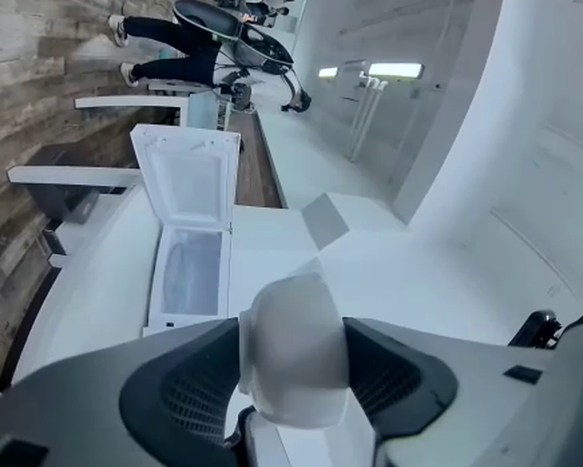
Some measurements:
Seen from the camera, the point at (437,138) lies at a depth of 0.944 m.
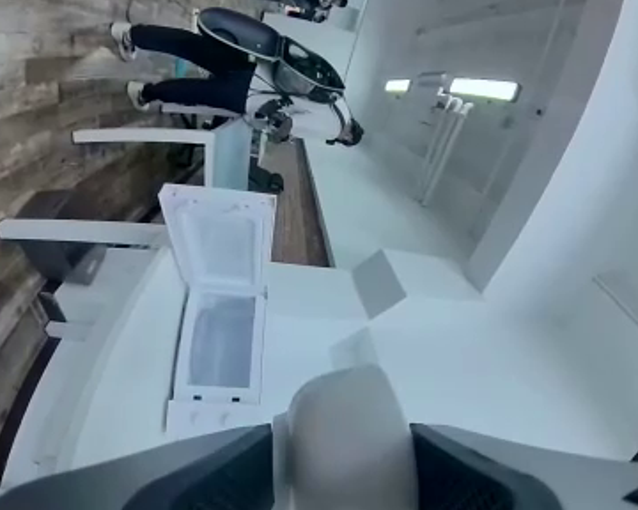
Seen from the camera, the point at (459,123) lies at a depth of 2.509 m.
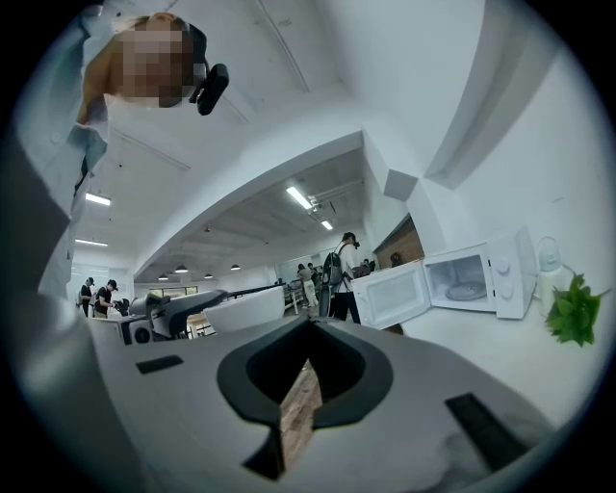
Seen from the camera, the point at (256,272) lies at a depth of 4.554 m.
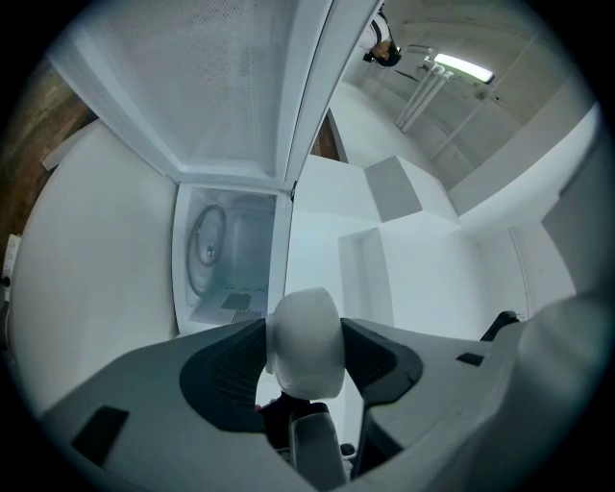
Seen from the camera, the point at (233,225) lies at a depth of 0.491 m.
